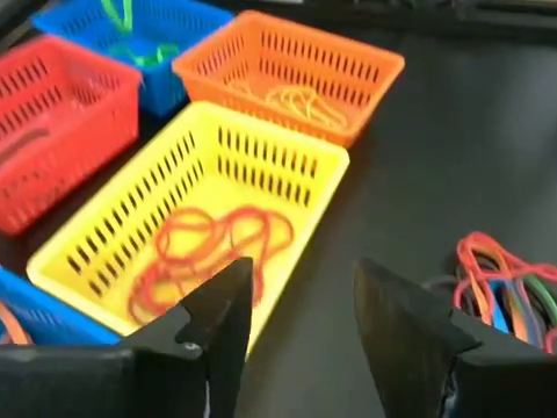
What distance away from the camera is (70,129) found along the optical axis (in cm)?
24.1

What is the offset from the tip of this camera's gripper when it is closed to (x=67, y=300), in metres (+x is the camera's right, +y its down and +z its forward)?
(-0.101, 0.021, 0.055)

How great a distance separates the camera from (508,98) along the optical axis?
0.377m

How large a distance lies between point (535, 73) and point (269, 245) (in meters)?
0.358

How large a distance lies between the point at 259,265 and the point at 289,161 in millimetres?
71

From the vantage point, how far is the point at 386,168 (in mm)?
307

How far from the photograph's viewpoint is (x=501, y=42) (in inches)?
17.43

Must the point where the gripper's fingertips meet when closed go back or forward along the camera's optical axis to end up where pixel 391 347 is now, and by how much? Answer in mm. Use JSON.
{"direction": "back", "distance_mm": 27}

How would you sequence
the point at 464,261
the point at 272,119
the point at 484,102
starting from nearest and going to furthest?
the point at 464,261 < the point at 272,119 < the point at 484,102

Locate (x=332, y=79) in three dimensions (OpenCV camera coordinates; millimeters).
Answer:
(48, -116, 340)

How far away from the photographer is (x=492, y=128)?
0.346m

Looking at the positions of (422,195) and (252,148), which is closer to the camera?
(252,148)

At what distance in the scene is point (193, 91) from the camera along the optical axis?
29.5cm

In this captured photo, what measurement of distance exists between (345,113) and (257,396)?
248mm

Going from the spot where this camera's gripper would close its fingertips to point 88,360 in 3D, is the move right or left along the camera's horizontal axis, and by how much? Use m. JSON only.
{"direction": "left", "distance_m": 0.023}

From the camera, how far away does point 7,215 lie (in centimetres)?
23.4

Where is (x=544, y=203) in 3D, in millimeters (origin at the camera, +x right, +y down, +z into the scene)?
(202, -4, 292)

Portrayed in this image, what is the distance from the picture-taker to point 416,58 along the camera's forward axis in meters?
0.415

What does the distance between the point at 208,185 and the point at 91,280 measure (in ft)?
0.353

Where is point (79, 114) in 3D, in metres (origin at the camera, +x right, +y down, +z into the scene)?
(-0.178, -0.084, 0.327)

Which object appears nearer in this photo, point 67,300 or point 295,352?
point 67,300

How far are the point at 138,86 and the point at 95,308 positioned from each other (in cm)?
18.0

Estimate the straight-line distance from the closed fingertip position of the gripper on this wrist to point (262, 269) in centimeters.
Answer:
13.1

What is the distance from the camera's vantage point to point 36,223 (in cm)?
25.9

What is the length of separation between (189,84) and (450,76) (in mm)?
272

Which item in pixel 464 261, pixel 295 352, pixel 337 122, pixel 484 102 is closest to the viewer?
pixel 295 352

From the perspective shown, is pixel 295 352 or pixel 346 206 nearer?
pixel 295 352
